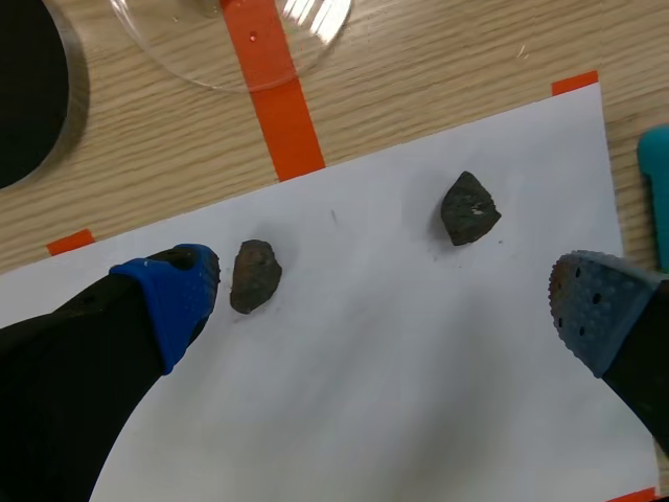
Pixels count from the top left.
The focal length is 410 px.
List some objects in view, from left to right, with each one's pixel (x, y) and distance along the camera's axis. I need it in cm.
black round object: [33, 70], 14.8 cm
orange tape: [84, 237], 16.9 cm
clear glass dish: [225, 45], 15.5 cm
orange tape: [255, 30], 15.4 cm
dark rock: [257, 272], 15.8 cm
white paper sheet: [389, 361], 18.7 cm
dark rock: [468, 211], 15.6 cm
orange tape: [575, 83], 16.4 cm

